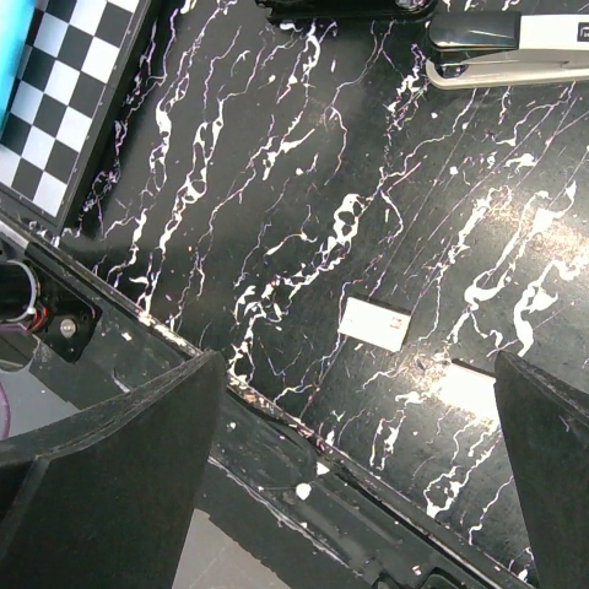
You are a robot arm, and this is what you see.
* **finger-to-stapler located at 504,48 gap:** 27.8 cm
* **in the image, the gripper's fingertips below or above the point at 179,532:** above
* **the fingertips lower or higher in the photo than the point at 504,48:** lower
